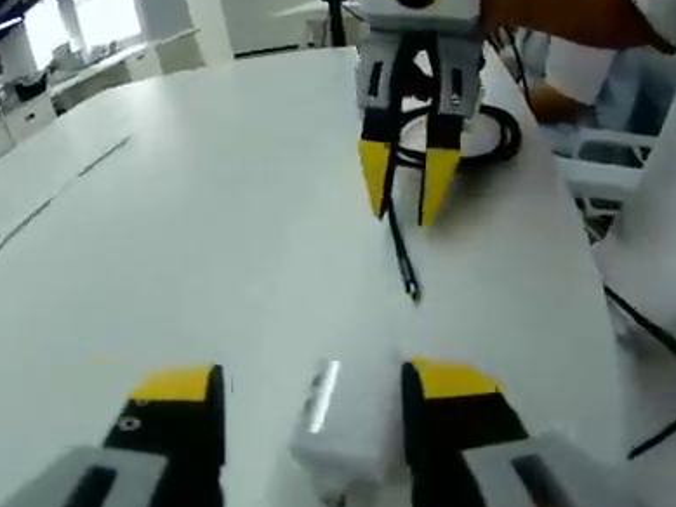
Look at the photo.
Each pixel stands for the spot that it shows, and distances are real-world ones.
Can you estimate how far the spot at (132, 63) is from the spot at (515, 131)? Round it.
330cm
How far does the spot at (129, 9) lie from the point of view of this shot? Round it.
426cm
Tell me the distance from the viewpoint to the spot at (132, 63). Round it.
250cm
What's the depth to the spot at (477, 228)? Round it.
22cm
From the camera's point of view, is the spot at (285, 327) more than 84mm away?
Yes
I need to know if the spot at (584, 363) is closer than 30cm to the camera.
Yes
